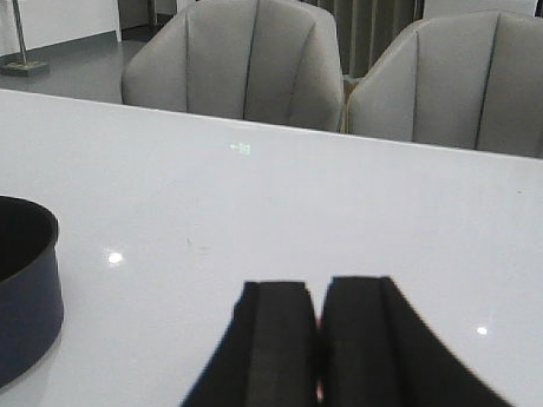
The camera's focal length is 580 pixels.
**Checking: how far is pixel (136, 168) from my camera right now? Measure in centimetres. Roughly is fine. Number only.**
80

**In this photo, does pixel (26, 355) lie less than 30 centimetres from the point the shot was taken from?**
no

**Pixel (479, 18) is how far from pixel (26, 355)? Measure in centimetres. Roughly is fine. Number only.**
100

